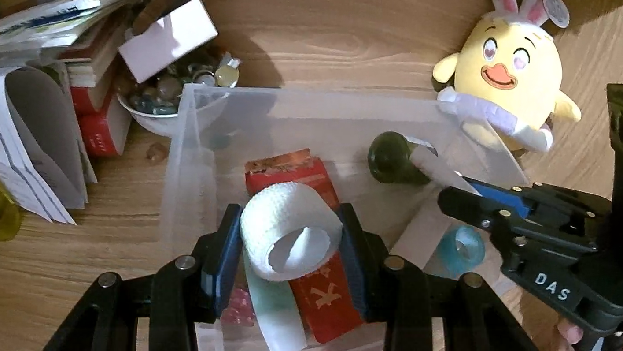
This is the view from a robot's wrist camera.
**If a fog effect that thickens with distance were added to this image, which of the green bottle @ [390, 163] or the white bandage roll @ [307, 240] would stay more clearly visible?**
the white bandage roll

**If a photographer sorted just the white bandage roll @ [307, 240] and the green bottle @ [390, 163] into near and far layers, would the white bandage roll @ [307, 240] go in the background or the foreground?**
the foreground

